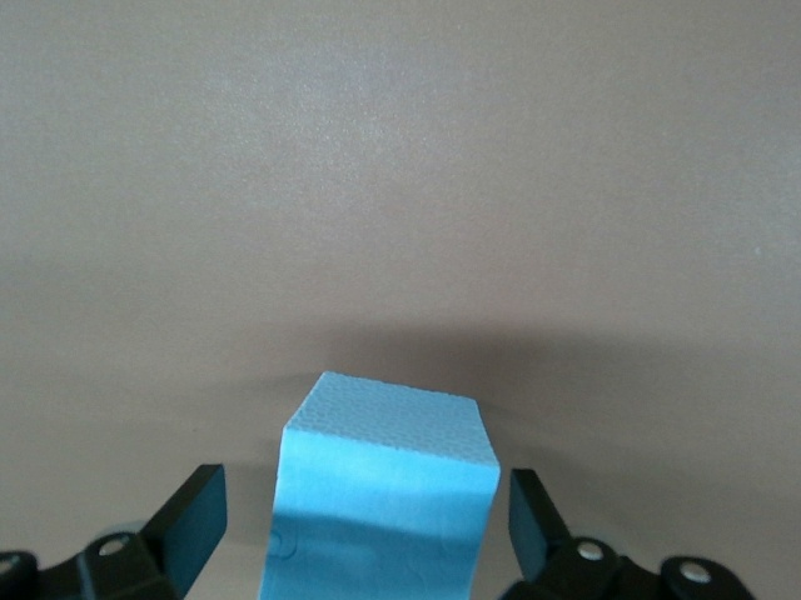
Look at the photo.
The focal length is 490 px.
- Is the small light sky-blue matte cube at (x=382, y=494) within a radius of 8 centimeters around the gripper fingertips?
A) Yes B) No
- A) Yes
